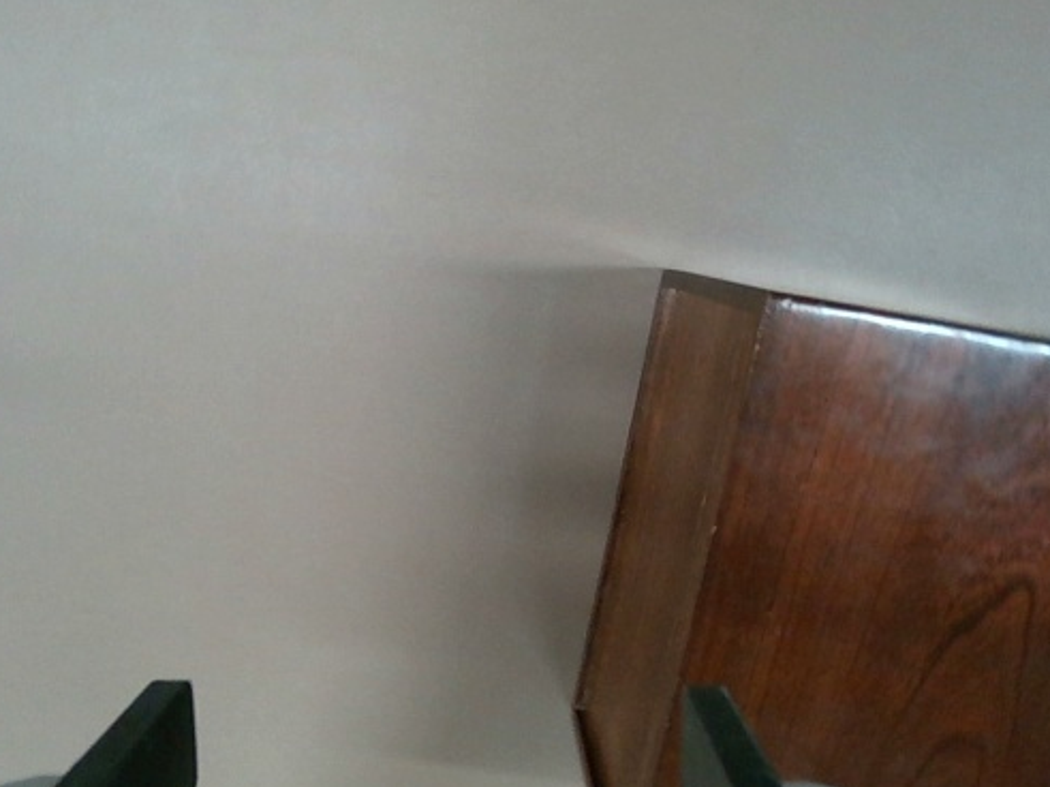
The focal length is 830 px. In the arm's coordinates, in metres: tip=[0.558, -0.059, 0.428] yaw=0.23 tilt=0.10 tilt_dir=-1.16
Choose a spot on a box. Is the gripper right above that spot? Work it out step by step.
Box: pixel (912, 576)
Going straight down, the gripper lands at: (465, 392)
Error right in the picture ~ 0.220 m
Error up in the picture ~ -0.064 m
Picture right, in the arm's axes = (cos(yaw), sin(yaw)) = (cos(0.23), sin(0.23)) = (0.974, 0.228)
Picture up, in the arm's axes = (-sin(yaw), cos(yaw)) = (-0.228, 0.974)
Move = error right * picture right + error up * picture up = 0.220 * (0.974, 0.228) + (-0.064) * (-0.228, 0.974) = (0.229, -0.012) m
New position = tip + move = (0.558, -0.059) + (0.229, -0.012) = (0.787, -0.071) m
Length of the move = sqrt(0.229**2 + (-0.012)**2) = 0.229 m
Lined up (within 0.02 m)? 0.229 >= 0.02, so no
